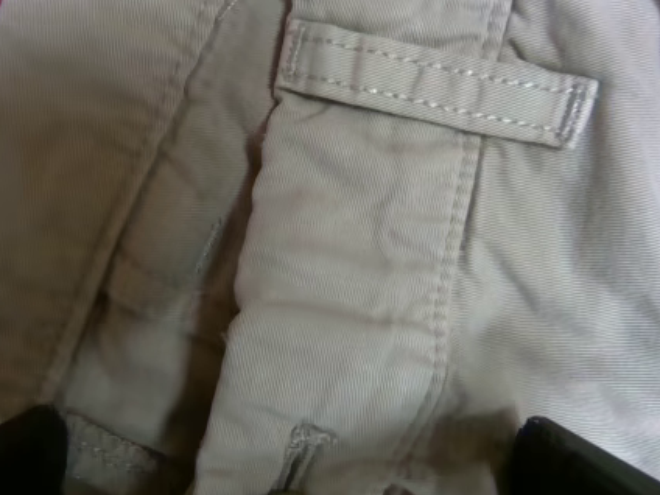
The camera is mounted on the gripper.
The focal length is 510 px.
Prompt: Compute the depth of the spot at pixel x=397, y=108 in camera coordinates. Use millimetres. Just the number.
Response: 94

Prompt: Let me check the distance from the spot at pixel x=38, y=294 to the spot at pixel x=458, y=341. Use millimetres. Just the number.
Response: 79

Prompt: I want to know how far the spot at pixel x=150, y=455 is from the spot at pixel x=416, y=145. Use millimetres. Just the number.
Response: 76

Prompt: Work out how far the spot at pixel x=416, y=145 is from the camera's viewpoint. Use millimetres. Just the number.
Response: 95

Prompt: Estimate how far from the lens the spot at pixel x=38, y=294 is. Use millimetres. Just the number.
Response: 91

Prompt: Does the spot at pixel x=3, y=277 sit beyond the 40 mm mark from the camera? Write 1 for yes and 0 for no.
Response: 1

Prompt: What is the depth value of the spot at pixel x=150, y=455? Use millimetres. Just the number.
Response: 91

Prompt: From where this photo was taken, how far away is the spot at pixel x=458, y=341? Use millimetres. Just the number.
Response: 95

